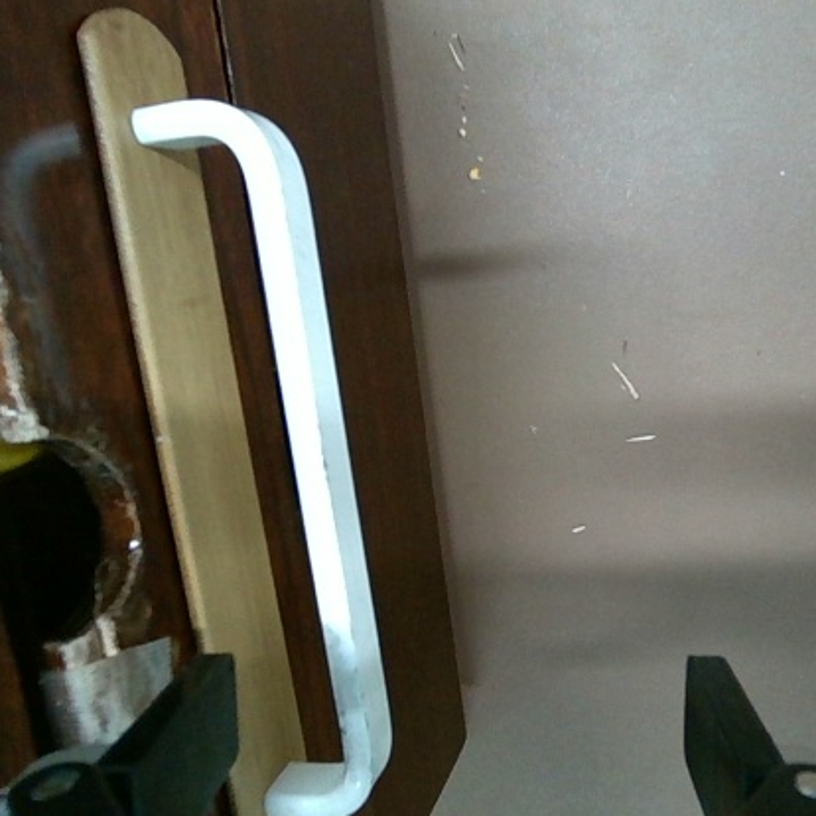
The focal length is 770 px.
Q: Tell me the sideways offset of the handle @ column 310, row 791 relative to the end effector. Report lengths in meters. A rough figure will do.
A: 0.04 meters left
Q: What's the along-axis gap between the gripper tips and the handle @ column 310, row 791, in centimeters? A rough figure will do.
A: ~1 centimeter
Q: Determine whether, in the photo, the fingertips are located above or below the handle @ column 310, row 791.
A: above
